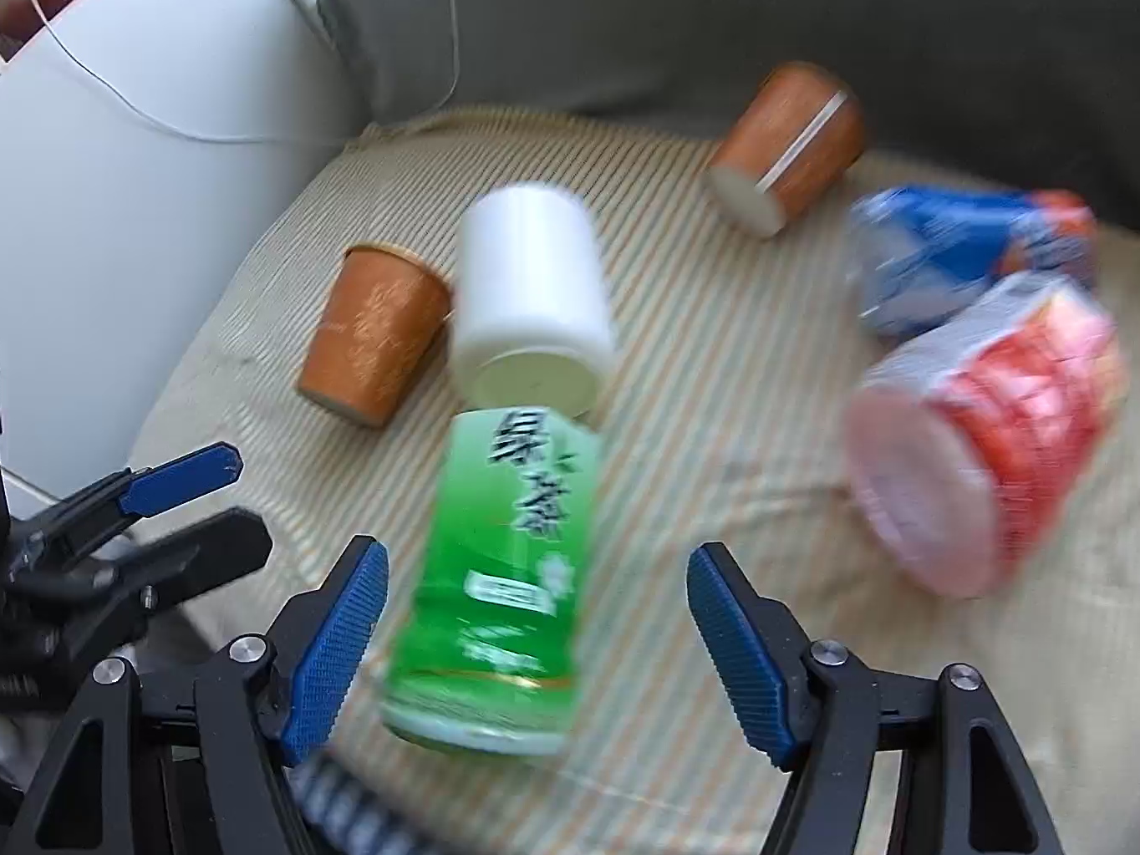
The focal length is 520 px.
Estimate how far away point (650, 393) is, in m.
0.228
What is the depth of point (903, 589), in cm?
14.3
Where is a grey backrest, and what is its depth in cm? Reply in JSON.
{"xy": [582, 5], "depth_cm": 29.7}
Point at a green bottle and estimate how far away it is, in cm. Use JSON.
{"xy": [480, 661], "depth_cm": 13.2}
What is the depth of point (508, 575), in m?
0.148
